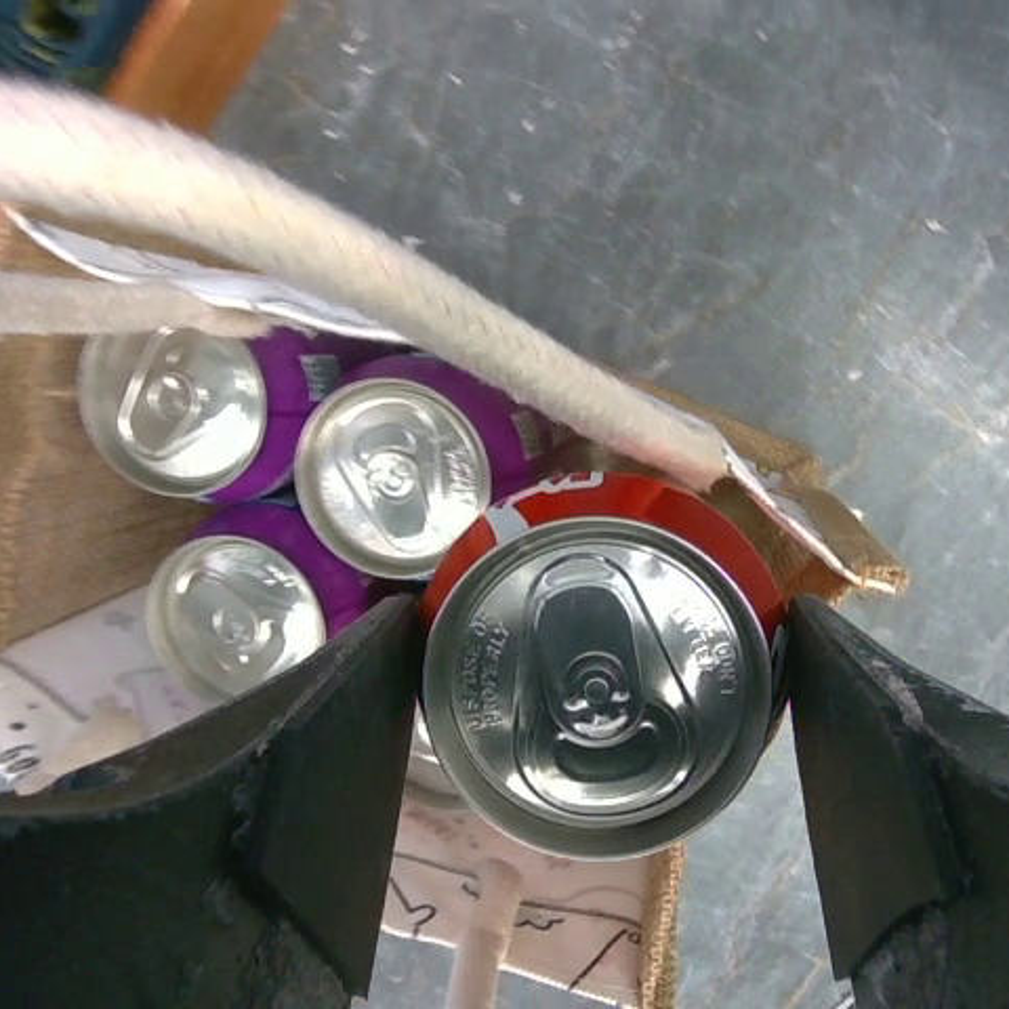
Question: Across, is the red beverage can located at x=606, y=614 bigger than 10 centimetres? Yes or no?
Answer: no

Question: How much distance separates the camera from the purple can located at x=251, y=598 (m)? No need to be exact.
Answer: 0.23 metres from the camera.

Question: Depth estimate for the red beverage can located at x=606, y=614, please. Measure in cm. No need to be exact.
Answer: 13 centimetres, roughly.

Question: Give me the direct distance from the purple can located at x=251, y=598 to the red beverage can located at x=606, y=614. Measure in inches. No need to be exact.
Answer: They're about 6 inches apart.

